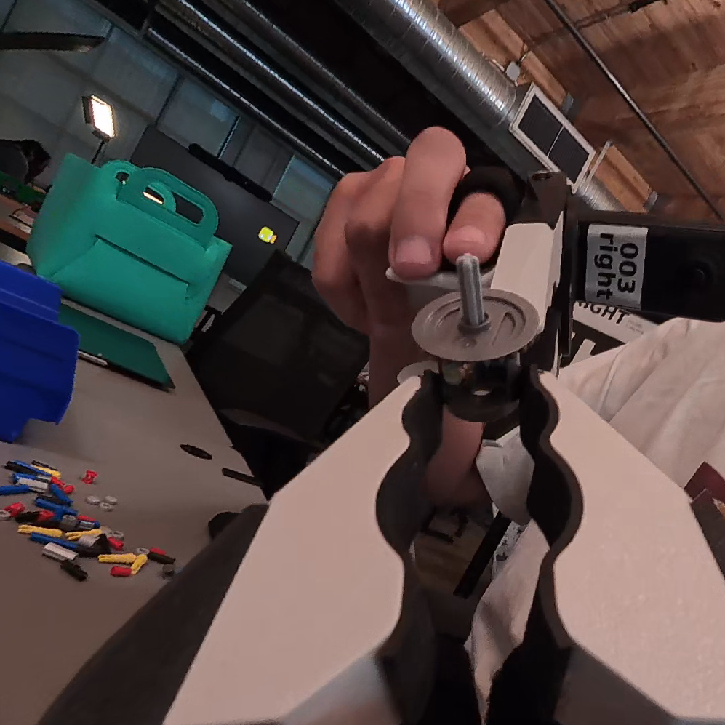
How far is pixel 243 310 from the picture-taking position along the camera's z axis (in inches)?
63.81

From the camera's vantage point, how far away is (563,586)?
0.072m

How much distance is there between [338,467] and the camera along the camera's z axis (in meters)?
0.105

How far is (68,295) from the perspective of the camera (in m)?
1.371

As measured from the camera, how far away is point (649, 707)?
0.055m

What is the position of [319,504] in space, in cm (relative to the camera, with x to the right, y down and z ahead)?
(-0.6, 2.4, 9.6)

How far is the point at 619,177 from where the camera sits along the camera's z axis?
482.7 cm

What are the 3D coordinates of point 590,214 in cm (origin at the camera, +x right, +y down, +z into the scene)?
(11.5, -7.0, 28.3)

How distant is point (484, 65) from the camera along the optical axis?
12.778 ft

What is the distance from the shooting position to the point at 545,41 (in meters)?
4.181

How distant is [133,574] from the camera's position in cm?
38.5
